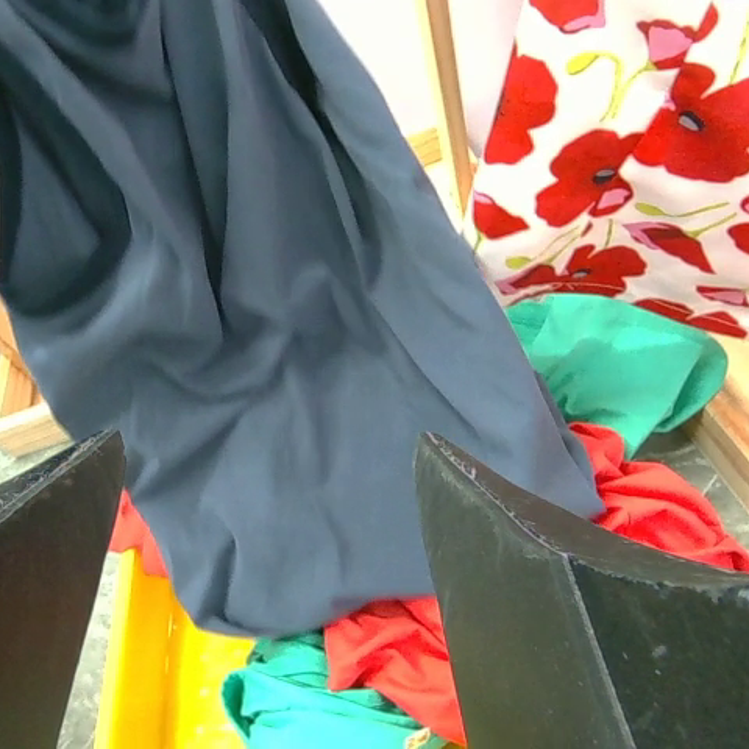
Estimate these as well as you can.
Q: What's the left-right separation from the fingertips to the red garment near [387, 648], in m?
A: Estimate: 0.065 m right.
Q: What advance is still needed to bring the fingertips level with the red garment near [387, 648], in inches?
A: Approx. 1.0 in.
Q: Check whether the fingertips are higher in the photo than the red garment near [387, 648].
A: Yes.
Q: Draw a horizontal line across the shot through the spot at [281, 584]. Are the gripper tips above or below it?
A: The gripper tips appear above the spot at [281, 584] in the shot.
